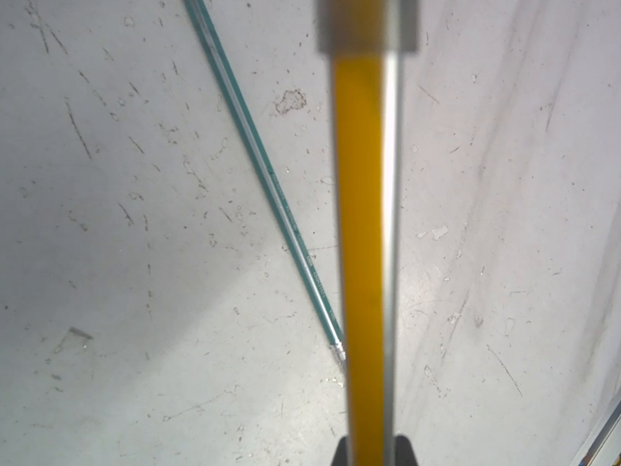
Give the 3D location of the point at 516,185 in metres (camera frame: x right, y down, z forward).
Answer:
(0.123, -0.027, 0.201)

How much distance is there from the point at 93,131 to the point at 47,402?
0.102 metres

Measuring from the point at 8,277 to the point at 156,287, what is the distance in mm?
48

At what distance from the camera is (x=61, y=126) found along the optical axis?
0.162m

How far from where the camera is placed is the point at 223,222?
0.173 meters

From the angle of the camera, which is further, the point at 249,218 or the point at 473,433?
the point at 473,433

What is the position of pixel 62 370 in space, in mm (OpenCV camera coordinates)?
(-96, 52, 163)

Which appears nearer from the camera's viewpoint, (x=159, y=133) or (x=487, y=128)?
(x=159, y=133)

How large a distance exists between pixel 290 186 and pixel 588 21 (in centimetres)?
21.4

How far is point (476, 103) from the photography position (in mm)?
194

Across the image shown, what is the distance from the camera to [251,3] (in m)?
0.172

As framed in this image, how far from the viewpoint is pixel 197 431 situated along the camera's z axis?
173 millimetres

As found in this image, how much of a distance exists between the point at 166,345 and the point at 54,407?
44 mm

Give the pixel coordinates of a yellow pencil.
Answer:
[365, 224]

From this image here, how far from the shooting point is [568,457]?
0.215 metres

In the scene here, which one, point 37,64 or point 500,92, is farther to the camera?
point 500,92

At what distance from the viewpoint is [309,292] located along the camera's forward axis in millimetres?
178

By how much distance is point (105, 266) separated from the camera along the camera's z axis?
0.165m
